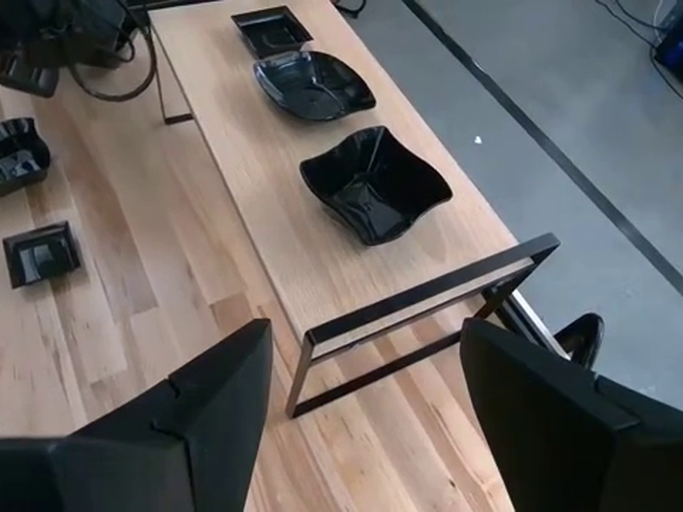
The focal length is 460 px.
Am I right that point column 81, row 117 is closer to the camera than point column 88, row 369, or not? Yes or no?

no

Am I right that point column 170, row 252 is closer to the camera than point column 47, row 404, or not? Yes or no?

no

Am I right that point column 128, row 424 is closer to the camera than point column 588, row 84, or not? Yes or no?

yes

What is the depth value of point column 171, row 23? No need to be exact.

about 46 cm

